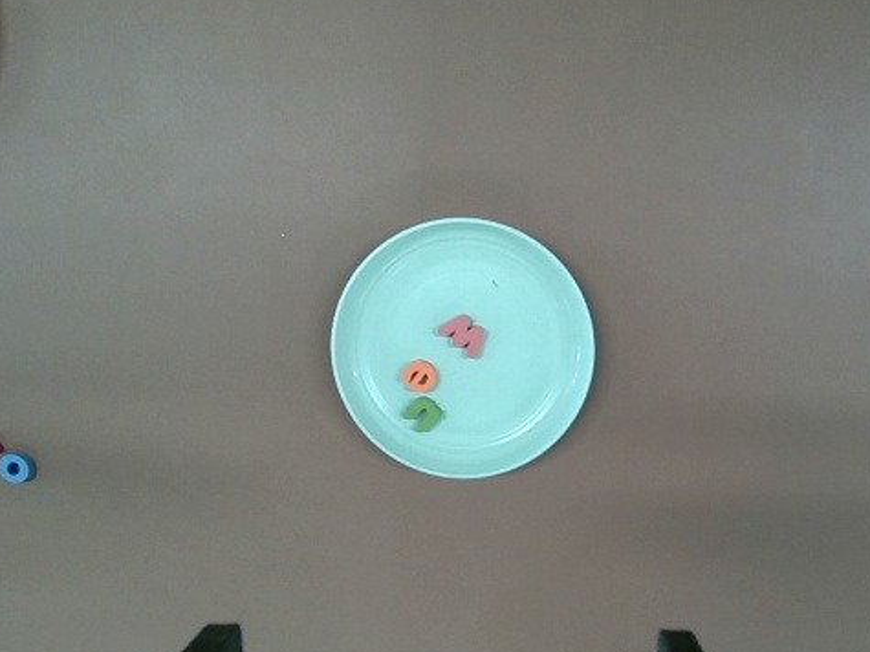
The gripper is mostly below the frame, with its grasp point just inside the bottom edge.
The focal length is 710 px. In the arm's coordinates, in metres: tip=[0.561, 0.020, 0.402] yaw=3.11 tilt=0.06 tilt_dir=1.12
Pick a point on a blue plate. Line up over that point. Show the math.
Blue plate: pixel (508, 402)
Going straight down, the gripper lands at: (497, 374)
Gap right in the image ≈ 0.008 m
Gap up in the image ≈ -0.022 m
Image right, in the arm's axes = (cos(yaw), sin(yaw)) = (cos(3.11), sin(3.11)) = (-1.000, 0.032)
Image up, in the arm's axes = (-sin(yaw), cos(yaw)) = (-0.032, -1.000)
Move = gap right · image right + gap up · image up = 0.008 · (-1.000, 0.032) + (-0.022) · (-0.032, -1.000) = (-0.007, 0.022) m
New position = tip + move = (0.561, 0.020) + (-0.007, 0.022) = (0.554, 0.042) m
Distance to move = √((-0.007)² + 0.022²) = 0.023 m
Lined up before the move (within 0.02 m)? 0.023 ≥ 0.02, so no
